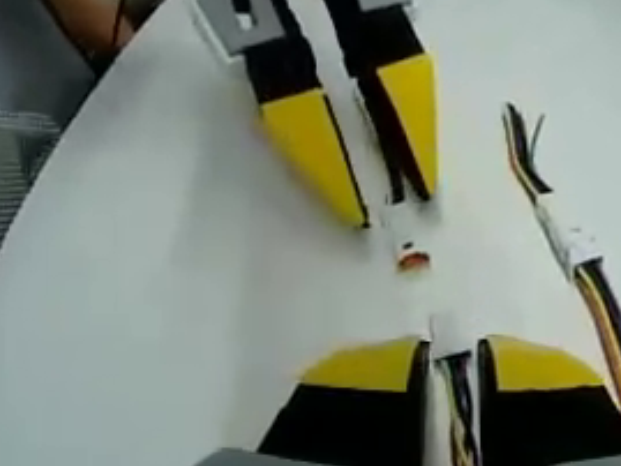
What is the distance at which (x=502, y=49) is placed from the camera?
0.251 metres

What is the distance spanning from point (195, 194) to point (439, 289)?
4.42 inches

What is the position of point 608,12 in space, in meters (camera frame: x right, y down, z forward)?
(0.205, -0.151, 0.269)

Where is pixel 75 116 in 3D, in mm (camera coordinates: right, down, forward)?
(-167, -69, 305)

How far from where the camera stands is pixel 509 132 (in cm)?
19.6

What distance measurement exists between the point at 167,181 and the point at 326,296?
0.336 feet

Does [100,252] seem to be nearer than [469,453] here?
No

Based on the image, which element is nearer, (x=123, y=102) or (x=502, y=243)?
(x=502, y=243)

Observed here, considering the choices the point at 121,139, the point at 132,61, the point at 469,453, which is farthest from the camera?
the point at 132,61

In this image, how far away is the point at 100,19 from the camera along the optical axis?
0.652 metres

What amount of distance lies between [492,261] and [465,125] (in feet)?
0.263

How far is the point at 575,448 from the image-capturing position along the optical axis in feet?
0.208

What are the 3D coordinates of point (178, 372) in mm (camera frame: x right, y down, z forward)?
(-44, 46, 150)

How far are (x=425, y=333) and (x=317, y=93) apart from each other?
84 mm

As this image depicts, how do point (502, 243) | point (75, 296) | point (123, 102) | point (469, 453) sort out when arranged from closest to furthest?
point (469, 453)
point (502, 243)
point (75, 296)
point (123, 102)

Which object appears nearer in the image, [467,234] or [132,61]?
[467,234]

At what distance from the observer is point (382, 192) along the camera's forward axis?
18.8 cm

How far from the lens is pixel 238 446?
0.129 m

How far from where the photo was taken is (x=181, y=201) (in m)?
0.208

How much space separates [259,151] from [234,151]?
1.3 centimetres

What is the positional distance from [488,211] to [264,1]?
112 millimetres

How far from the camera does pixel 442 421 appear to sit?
0.126 m

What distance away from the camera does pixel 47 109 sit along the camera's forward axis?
293 mm
